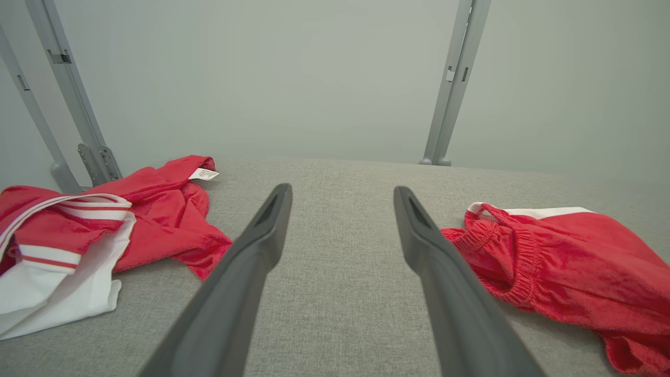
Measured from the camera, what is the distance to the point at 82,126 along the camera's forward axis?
2.196ft

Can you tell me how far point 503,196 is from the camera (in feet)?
1.164

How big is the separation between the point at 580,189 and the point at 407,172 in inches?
10.89

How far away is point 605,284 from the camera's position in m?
0.172

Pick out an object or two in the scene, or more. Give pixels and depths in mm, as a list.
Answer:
- shorts (565,251): 195 mm

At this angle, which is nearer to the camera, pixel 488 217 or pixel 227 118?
pixel 488 217

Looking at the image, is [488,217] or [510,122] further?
[510,122]

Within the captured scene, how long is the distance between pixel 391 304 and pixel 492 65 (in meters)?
0.652

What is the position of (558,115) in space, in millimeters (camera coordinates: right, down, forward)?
(606, -176, 670)

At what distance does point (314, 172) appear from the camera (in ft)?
1.284

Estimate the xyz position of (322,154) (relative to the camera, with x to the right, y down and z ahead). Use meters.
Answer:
(-0.034, -0.077, 0.734)

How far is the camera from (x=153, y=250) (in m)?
0.221

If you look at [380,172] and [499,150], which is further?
[499,150]

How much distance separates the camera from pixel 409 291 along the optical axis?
0.220 metres

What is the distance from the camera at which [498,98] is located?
65.3cm

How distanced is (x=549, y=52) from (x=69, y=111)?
4.020 feet

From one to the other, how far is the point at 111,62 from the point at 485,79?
92.9 cm

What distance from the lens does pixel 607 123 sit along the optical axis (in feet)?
2.209
